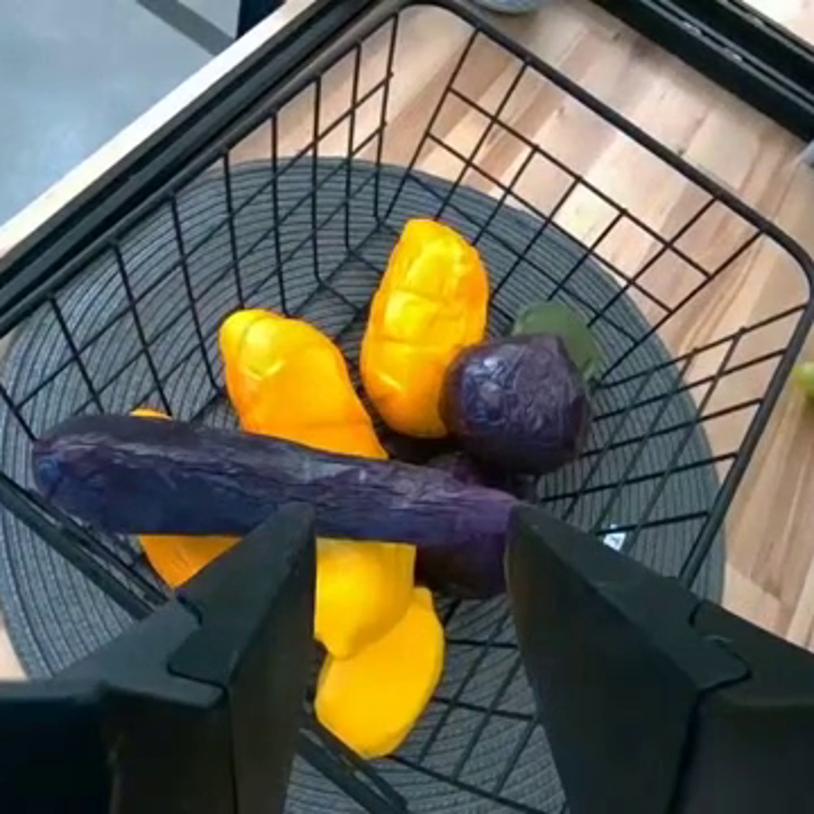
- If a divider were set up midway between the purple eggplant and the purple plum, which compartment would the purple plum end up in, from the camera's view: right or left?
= right
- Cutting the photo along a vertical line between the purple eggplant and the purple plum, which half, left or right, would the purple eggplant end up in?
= left
